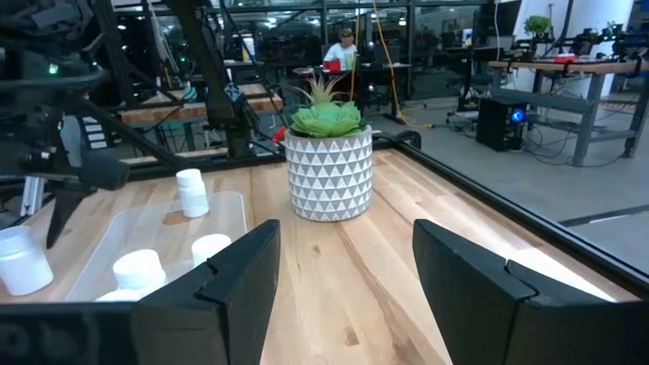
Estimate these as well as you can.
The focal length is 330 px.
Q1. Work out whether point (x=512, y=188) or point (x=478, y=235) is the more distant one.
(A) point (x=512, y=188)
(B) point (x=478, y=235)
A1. (A) point (x=512, y=188)

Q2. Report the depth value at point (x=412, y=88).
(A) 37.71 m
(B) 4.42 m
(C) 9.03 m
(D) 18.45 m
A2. (B) 4.42 m

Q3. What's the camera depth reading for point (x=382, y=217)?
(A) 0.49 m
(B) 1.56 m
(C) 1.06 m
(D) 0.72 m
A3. (A) 0.49 m

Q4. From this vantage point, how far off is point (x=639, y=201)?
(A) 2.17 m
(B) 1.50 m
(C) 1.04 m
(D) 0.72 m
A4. (A) 2.17 m

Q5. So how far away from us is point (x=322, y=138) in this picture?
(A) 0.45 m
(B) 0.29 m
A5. (A) 0.45 m

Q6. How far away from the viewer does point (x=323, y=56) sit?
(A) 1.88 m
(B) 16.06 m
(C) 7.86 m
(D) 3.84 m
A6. (D) 3.84 m

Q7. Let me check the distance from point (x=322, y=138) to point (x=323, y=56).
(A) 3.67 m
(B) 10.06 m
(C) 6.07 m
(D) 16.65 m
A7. (A) 3.67 m

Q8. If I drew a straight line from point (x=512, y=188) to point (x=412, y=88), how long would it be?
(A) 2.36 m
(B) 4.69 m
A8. (A) 2.36 m

